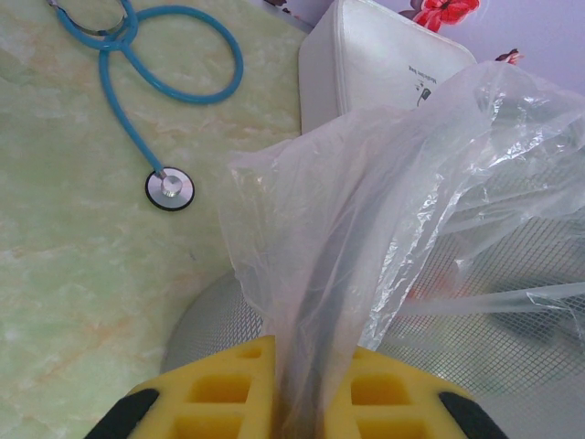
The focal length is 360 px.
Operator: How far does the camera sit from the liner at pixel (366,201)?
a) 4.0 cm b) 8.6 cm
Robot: b
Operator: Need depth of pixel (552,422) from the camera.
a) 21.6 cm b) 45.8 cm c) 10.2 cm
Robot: a
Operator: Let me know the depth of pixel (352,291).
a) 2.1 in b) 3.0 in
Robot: b
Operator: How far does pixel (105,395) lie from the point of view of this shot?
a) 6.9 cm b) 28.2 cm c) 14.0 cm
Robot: b
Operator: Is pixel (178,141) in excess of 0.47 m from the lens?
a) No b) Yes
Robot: a
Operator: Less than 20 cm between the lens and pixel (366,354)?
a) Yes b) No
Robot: a
